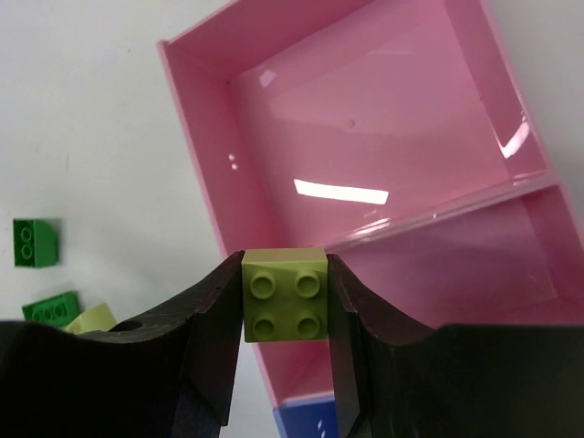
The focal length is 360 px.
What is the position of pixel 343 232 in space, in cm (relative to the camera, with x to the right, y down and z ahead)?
(3.0, 1.1, 25.0)

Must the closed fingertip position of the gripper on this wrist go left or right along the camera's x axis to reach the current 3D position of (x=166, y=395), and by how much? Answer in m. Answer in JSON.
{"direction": "left", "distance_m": 0.017}

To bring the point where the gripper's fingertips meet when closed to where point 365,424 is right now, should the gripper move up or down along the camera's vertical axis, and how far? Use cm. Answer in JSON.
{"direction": "down", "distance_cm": 2.2}

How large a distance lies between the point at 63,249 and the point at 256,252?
301 mm

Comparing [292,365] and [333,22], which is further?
[333,22]

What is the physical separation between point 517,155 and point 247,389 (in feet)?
0.826

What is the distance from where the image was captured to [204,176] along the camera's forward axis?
206mm

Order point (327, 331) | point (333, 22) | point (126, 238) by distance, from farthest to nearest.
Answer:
point (126, 238), point (333, 22), point (327, 331)

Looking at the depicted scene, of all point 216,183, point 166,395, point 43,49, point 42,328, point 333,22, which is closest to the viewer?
point 42,328

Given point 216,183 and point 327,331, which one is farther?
point 216,183

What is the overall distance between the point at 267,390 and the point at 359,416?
5.57 inches

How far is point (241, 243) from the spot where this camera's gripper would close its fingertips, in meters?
0.073

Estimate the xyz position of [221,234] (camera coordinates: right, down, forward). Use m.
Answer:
(-0.044, 0.010, 0.202)

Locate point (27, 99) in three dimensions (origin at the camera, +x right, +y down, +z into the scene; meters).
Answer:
(-0.276, -0.119, 0.359)

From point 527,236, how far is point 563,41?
11.5 centimetres

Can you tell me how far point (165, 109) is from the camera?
302 mm

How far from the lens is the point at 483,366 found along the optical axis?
0.032 m

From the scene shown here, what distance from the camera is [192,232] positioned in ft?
0.976

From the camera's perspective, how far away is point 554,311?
194mm

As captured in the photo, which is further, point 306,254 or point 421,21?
point 421,21

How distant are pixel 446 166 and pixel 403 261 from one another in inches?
2.64

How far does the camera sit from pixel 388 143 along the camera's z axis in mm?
237

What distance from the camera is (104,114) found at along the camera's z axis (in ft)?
1.066

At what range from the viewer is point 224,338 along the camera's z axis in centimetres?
10.3

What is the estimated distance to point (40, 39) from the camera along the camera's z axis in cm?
34.9

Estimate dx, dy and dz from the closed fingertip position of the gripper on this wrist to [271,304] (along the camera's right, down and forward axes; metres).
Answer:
(-0.004, 0.012, -0.021)

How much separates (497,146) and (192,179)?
224mm
